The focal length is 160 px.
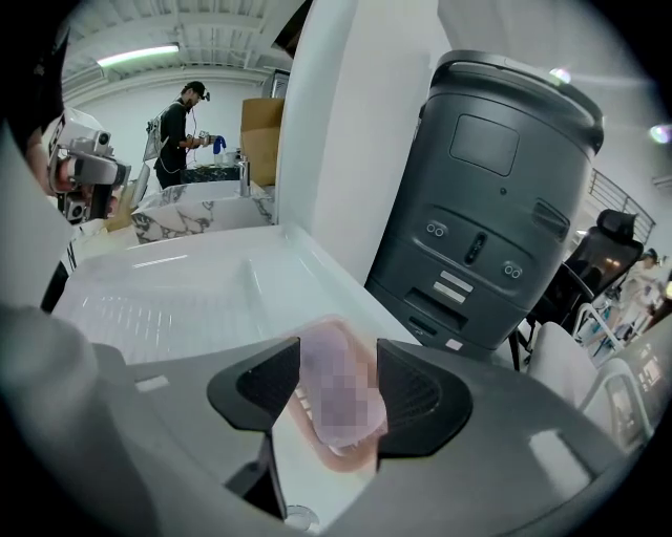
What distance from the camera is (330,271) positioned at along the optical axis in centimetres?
21.1

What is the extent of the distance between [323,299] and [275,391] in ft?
0.414

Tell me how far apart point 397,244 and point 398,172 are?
0.211 metres

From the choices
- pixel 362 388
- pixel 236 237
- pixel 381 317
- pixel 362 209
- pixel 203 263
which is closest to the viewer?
pixel 362 388

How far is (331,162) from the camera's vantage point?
0.798 ft

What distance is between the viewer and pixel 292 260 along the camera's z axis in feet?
0.804

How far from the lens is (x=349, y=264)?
0.434 m

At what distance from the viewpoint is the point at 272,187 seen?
4.108ft

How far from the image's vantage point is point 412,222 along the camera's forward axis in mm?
422

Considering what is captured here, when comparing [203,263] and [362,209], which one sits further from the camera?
[362,209]

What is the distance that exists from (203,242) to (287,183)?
0.778ft

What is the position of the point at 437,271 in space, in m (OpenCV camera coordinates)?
(0.285, 0.021, 0.407)

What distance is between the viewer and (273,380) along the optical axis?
0.210 ft

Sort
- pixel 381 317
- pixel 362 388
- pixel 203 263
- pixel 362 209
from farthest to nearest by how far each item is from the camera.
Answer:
1. pixel 362 209
2. pixel 203 263
3. pixel 381 317
4. pixel 362 388

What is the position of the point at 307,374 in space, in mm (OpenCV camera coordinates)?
(-28, 104, 128)

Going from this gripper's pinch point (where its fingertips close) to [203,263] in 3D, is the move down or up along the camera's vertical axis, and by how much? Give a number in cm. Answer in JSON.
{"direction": "up", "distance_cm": 5.3}

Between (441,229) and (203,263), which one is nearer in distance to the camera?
(203,263)

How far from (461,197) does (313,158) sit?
35.3cm

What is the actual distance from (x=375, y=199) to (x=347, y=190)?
9.2cm

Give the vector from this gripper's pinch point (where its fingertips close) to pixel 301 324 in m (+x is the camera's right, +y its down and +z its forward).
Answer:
(-0.031, 0.013, 0.055)

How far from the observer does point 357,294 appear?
181mm

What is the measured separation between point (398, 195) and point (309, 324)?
0.429 m

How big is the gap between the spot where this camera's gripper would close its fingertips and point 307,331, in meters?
0.057

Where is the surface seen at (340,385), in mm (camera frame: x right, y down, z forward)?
(3, 109, 121)

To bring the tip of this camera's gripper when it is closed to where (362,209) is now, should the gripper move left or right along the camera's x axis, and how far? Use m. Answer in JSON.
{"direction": "right", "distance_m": 0.066}

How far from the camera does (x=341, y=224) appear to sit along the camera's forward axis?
340 mm

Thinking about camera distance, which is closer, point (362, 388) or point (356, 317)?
point (362, 388)
